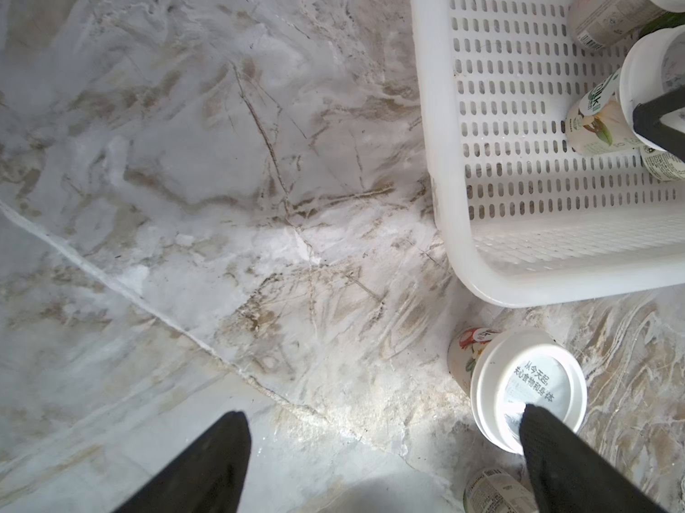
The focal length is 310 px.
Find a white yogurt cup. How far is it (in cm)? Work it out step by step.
Position in the image: (513, 370)
Edges: (471, 405), (571, 355)
Span in the image = √((571 - 471)² + (405 - 355)²) = 112 px
Physical span ≈ 6.6 cm
Depth = focal length · physical span / span in the image = 310 · 6.6 / 112 = 18.3 cm
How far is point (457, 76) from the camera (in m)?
0.24
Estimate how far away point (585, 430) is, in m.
0.28
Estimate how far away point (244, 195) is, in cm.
21.4
